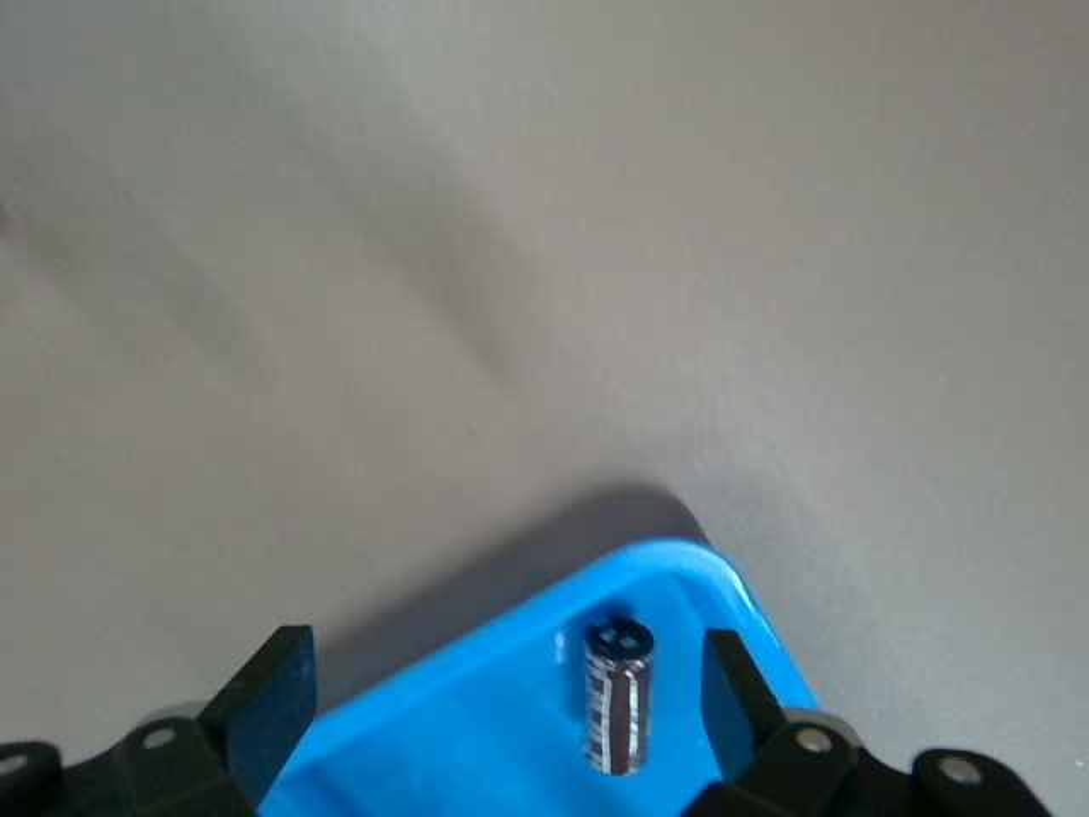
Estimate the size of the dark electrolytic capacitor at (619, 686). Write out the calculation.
Physical size: about 6.7 cm
Edge pixels: (619, 618), (619, 773)
Size in pixels = 773 - 618 = 155 px
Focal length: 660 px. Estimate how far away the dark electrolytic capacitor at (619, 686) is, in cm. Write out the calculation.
Distance = focal length * physical size / size in pixels = 660 * 6.7 / 155 = 28.5 cm
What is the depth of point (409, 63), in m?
0.224
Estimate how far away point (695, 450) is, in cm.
27.2
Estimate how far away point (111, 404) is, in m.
0.253
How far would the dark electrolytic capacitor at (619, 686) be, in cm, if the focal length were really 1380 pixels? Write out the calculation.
Distance = focal length * physical size / size in pixels = 1380 * 6.7 / 155 = 59.7 cm
